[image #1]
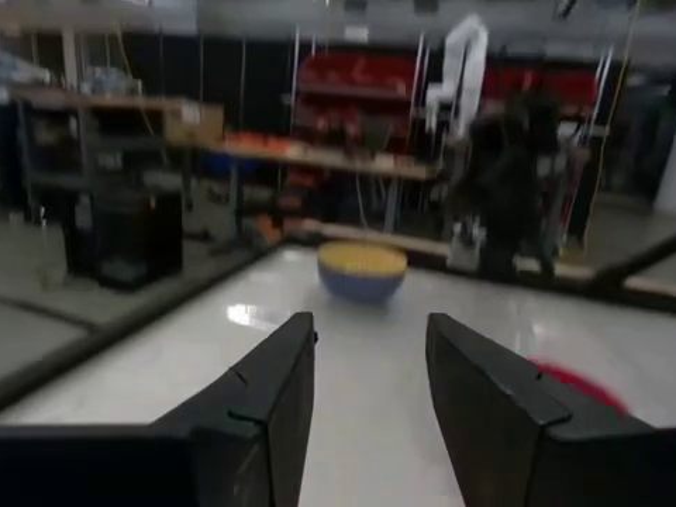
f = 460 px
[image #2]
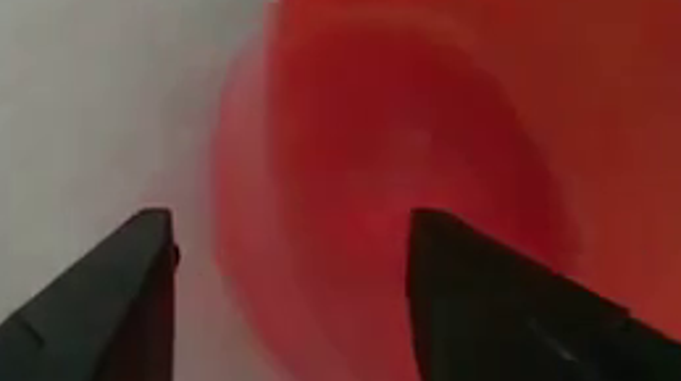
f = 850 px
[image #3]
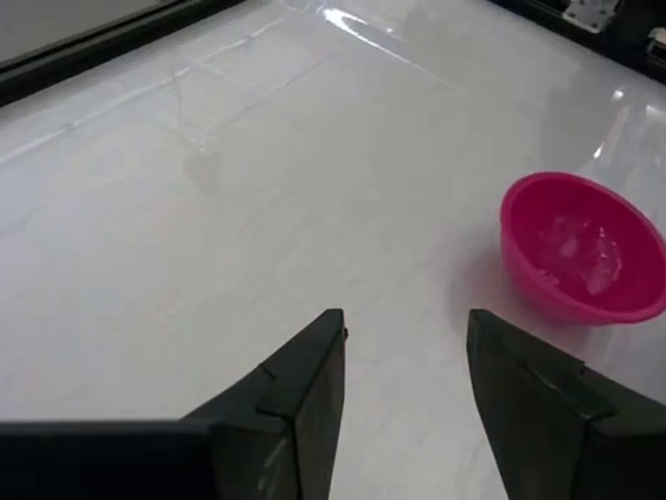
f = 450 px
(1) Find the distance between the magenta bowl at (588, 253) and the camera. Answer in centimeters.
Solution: ~30 centimetres
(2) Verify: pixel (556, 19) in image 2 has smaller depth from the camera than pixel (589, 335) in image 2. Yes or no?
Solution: no
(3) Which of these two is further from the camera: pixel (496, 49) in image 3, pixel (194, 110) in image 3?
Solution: pixel (496, 49) in image 3
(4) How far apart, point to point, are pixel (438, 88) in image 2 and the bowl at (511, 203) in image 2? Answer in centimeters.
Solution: ~3 centimetres
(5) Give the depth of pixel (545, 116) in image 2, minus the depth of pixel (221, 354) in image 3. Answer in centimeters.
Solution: -7 centimetres
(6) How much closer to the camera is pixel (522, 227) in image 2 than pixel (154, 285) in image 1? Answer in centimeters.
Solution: 262 centimetres
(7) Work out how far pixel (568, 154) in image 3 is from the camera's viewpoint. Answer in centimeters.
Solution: ~41 centimetres
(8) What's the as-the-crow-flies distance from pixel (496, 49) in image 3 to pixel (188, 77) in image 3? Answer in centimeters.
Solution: ~35 centimetres
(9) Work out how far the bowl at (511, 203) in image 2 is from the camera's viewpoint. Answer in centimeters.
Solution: ~19 centimetres
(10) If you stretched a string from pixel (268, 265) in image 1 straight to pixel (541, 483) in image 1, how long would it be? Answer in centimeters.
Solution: ~68 centimetres
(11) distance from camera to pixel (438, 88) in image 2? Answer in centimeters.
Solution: ~19 centimetres
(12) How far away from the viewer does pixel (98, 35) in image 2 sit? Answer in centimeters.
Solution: ~19 centimetres
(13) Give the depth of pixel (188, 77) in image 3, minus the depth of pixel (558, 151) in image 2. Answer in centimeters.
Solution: 21 centimetres
